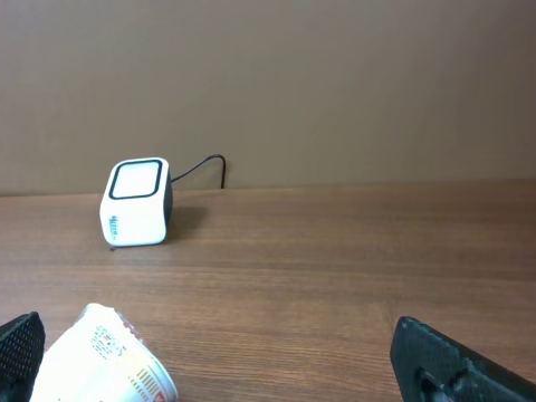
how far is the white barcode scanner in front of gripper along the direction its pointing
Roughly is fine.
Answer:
37 cm.
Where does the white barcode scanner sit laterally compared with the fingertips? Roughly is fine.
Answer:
Left 11 cm.
